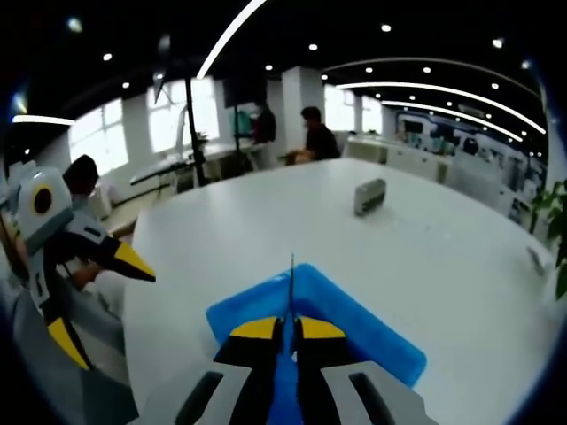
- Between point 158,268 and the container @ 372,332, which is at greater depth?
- Point 158,268
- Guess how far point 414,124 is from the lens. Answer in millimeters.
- 3188 millimeters
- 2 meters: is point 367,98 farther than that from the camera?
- Yes
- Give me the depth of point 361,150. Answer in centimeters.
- 280.5 centimeters
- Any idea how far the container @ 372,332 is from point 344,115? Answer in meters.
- 5.470 meters
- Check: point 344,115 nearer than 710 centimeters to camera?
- Yes
